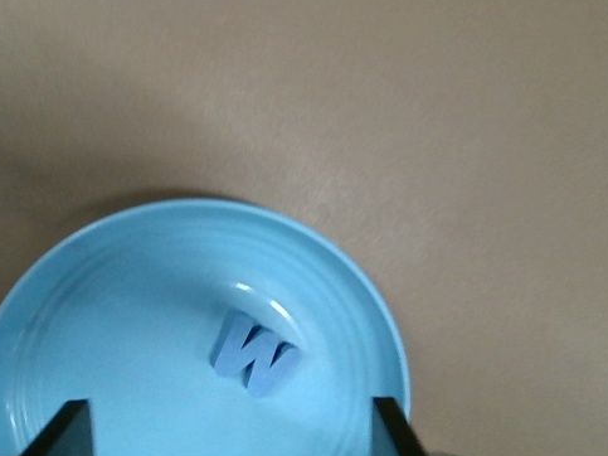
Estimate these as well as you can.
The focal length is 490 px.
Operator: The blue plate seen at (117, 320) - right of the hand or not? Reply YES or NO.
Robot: NO
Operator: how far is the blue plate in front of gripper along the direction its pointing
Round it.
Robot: The forward offset of the blue plate from the gripper's fingertips along the tool axis is 0.07 m.
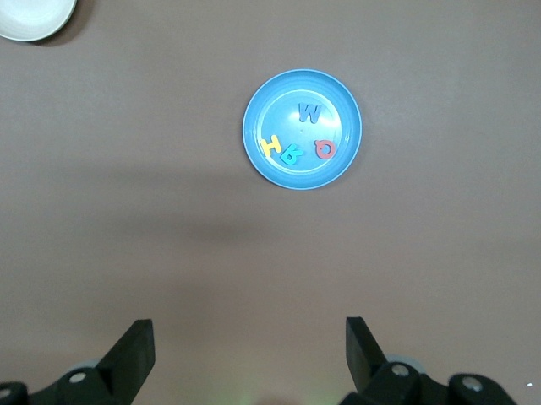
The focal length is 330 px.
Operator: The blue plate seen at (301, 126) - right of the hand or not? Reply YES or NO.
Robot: YES
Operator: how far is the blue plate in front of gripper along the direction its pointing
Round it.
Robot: The forward offset of the blue plate from the gripper's fingertips along the tool axis is 0.42 m.
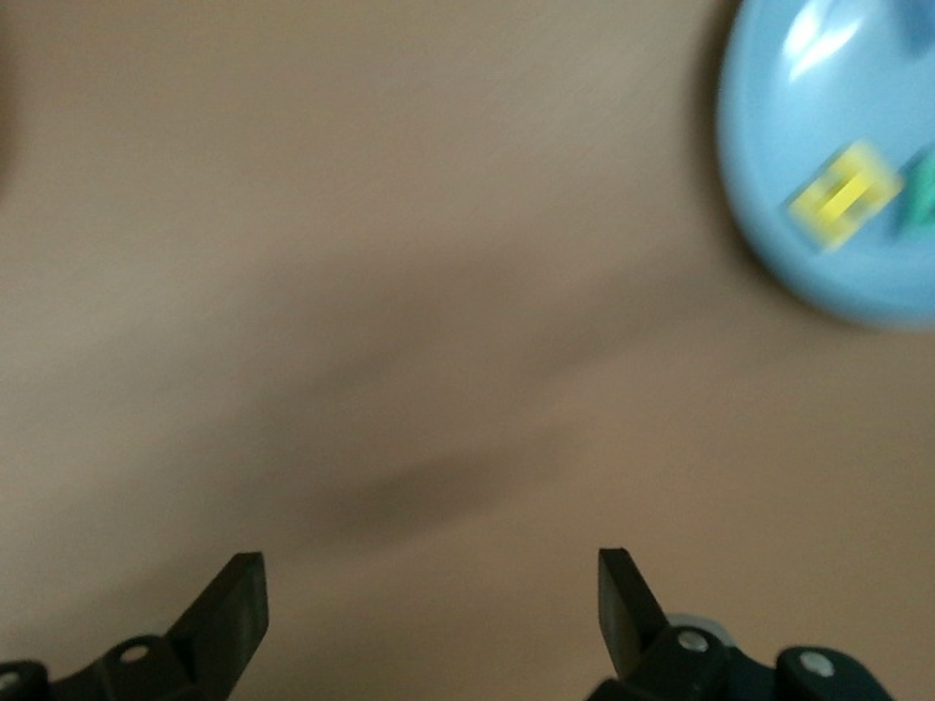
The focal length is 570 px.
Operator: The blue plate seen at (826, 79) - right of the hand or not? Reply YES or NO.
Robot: YES
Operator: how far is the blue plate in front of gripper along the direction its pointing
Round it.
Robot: The forward offset of the blue plate from the gripper's fingertips along the tool axis is 0.10 m.
